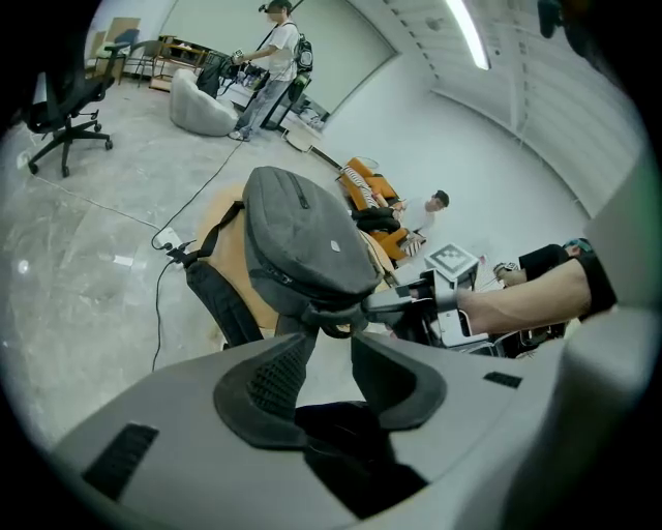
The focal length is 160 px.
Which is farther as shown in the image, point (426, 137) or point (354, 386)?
point (426, 137)

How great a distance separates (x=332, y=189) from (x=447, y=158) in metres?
1.784

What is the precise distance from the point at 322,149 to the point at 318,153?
11.4 cm

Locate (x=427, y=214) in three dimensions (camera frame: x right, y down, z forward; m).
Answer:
(1.300, -0.612, 1.829)

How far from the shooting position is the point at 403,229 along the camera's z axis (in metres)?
1.507

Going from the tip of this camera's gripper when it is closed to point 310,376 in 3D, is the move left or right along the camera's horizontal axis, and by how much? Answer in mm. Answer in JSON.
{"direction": "left", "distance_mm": 109}

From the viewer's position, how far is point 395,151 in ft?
7.523

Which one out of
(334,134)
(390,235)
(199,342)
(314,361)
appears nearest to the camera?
(199,342)

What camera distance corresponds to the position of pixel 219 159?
38.05 inches

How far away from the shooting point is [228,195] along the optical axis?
35.8cm

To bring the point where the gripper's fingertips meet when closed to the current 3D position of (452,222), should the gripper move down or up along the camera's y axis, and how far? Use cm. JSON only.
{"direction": "up", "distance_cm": 55.0}

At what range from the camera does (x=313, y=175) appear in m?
1.999

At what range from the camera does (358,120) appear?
2.205 metres

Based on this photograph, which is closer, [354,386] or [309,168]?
[354,386]

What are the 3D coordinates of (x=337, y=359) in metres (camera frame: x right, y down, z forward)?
(0.047, 0.603, 0.852)

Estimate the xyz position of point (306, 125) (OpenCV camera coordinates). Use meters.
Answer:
(-0.366, -2.133, 1.989)

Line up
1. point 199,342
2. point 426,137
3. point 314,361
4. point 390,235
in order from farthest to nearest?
point 426,137 > point 390,235 > point 314,361 > point 199,342

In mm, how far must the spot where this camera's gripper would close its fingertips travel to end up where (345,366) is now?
969

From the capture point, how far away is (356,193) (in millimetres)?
2026

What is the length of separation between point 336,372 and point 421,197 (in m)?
2.363

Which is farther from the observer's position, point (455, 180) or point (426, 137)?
point (426, 137)

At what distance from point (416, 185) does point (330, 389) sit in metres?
2.633

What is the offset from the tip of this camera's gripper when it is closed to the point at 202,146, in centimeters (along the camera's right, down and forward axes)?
(-106.4, -100.0, 78.1)

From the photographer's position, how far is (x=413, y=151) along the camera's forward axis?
2070 mm

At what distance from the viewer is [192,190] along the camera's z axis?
28.12 inches

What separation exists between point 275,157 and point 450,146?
2464 mm

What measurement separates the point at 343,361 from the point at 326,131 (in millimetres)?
3351
